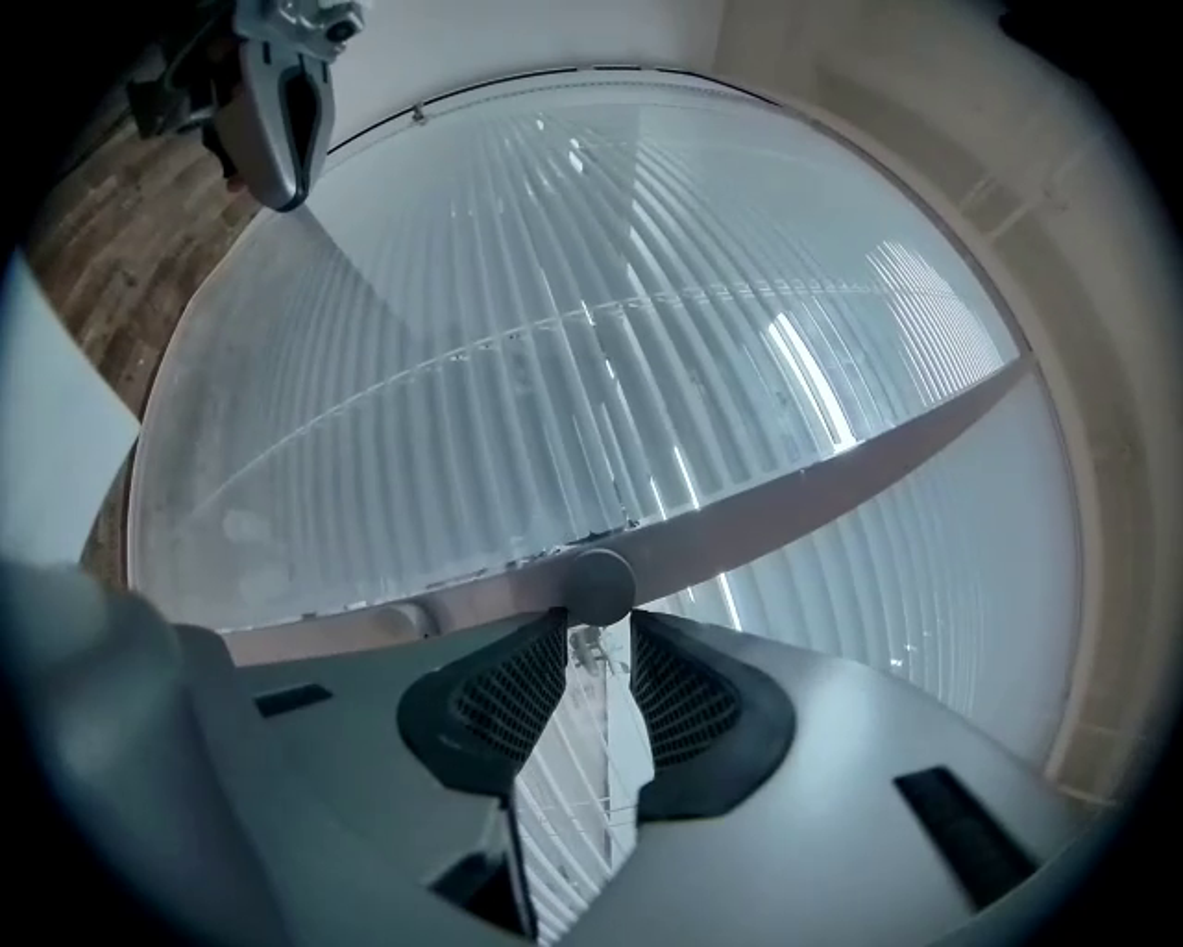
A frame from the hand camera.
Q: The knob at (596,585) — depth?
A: 10.4 centimetres
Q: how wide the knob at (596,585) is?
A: 2.9 centimetres
